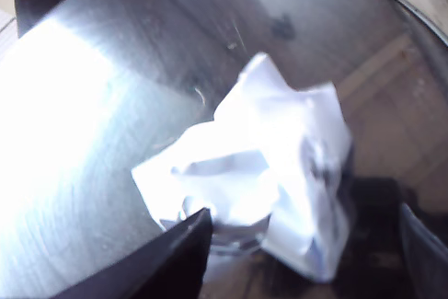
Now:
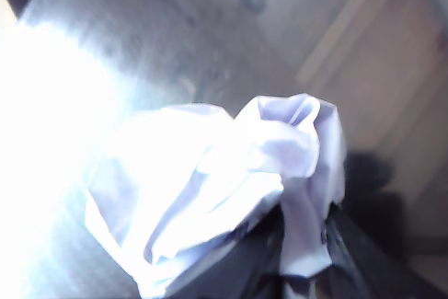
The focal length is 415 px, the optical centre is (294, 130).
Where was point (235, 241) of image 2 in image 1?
moved
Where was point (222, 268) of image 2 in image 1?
on the gripper
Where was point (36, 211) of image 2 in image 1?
out of view
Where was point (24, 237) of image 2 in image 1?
out of view
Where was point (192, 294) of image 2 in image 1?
on the gripper
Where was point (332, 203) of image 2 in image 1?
on the gripper
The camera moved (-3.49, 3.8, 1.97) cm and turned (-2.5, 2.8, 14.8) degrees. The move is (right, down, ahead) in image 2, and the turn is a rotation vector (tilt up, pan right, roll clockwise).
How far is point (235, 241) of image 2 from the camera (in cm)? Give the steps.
Match in image 1: it moved, so can't triangulate
Estimated depth ≈ 10.4 cm
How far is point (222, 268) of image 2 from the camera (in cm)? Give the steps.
Match in image 1: it moves with the camera, so can't triangulate
Estimated depth ≈ 9.1 cm
